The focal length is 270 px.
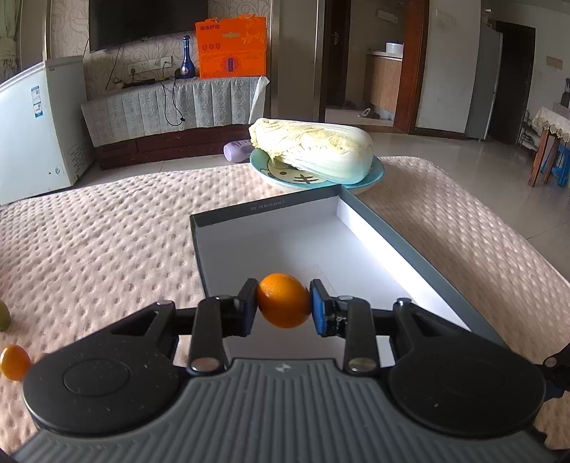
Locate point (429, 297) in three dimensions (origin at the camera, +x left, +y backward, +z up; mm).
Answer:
(-125, -199, -64)

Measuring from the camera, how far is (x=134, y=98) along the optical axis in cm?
131.1

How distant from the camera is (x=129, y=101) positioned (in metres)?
1.314

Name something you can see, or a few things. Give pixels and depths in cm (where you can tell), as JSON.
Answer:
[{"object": "blue plate", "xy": [371, 175], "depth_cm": 36.9}, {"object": "white floor", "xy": [306, 242], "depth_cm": 27.9}, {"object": "napa cabbage", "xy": [314, 150], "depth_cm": 35.6}, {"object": "small orange fruit", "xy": [284, 299], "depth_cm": 13.5}, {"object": "pink quilted cover", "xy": [107, 232], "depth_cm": 28.9}, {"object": "green fruit", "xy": [4, 315]}]

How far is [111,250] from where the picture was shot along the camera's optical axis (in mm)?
263

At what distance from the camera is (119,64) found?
144.3cm

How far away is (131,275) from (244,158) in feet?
4.518

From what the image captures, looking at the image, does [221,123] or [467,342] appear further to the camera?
[221,123]

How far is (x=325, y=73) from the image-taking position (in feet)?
6.127

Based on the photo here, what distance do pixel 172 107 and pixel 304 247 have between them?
151.3cm

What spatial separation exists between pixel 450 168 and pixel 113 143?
2.513m

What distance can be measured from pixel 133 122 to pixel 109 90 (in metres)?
0.565

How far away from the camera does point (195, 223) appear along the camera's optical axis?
253mm

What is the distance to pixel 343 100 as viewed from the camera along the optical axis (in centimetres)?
311.1

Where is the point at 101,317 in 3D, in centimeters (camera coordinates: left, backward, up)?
(16.7, -19.1, -8.6)

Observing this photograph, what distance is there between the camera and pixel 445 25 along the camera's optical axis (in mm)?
1638

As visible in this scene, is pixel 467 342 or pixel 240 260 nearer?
pixel 467 342

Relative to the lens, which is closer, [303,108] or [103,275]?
[103,275]
